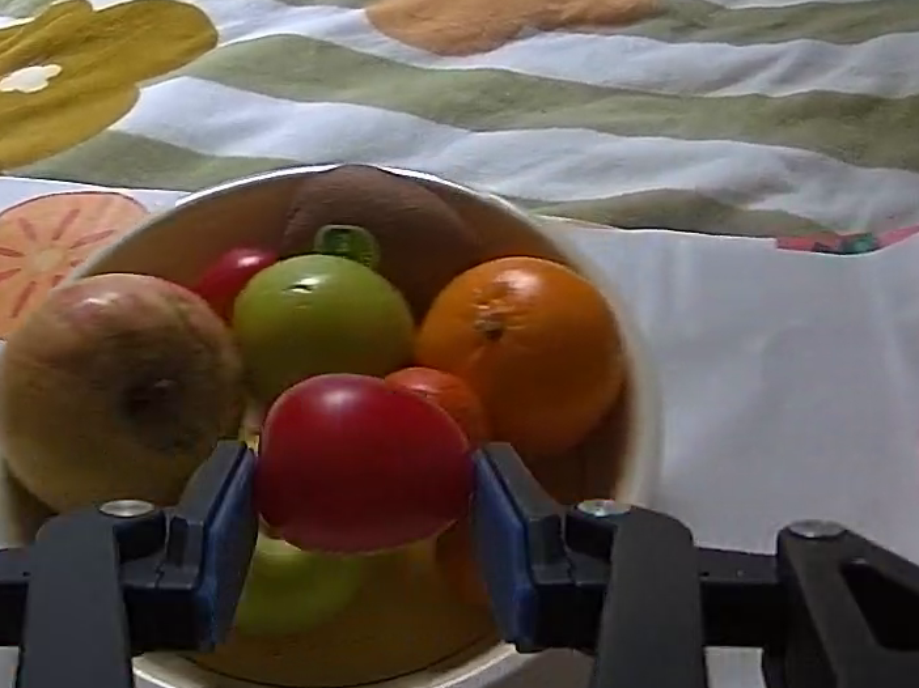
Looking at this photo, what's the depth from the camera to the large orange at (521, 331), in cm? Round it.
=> 26 cm
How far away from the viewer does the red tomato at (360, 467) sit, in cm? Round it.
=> 13 cm
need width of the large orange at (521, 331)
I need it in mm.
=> 58 mm
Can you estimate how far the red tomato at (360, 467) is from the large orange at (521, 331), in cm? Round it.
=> 14 cm
